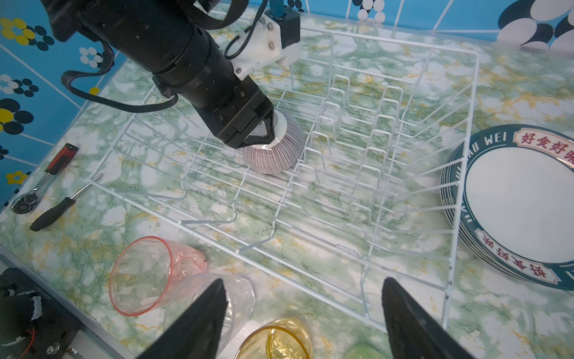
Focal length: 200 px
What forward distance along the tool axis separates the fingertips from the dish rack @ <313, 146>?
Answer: Approximately 29.6 cm
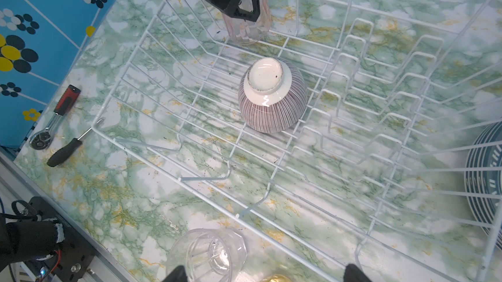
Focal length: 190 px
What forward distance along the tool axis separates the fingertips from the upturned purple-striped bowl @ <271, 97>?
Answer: Approximately 21.2 cm
